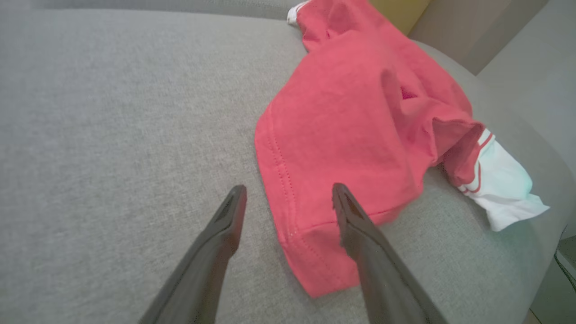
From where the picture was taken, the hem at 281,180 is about 0.14 m away.
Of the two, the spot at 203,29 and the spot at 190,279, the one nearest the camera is the spot at 190,279.
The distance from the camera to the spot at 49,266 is 0.09 m.
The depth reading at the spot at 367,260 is 0.07 m.
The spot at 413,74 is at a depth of 0.23 m.
